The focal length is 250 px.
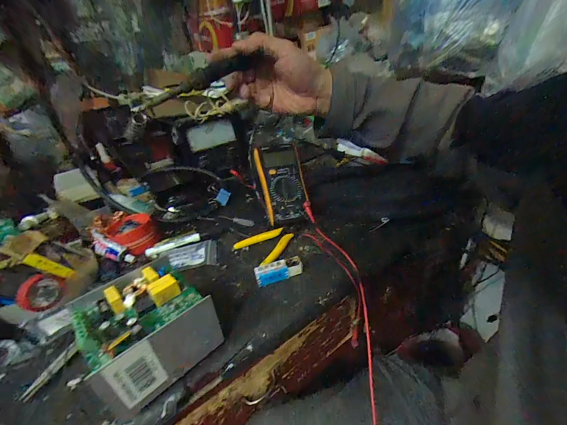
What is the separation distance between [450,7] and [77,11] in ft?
2.238

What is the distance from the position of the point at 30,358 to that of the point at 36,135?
0.484 m

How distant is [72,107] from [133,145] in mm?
150

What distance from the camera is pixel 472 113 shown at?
13.15 inches

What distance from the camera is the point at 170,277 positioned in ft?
0.938

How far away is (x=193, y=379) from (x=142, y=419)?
54mm

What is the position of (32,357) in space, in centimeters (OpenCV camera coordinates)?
(-30.0, 17.3, 30.5)

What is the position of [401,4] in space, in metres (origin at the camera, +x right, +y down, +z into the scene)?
(0.194, -0.341, 0.417)

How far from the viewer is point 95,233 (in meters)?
0.471

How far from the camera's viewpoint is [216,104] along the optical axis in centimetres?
64.2

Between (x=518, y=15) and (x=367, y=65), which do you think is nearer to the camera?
(x=518, y=15)

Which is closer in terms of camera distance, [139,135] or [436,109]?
[436,109]

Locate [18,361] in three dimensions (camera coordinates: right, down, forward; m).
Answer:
(-0.314, 0.177, 0.301)

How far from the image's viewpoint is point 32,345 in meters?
0.316

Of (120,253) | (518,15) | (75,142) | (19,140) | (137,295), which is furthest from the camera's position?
(75,142)

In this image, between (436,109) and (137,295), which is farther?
(436,109)

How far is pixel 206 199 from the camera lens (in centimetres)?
61.1

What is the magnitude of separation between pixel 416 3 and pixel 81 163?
741 mm

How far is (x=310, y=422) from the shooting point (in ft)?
1.114

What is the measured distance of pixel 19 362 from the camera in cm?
30.1

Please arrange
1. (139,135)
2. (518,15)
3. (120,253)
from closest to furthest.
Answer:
(518,15)
(120,253)
(139,135)

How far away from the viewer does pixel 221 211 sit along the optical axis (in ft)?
1.970

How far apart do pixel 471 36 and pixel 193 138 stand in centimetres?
60.9
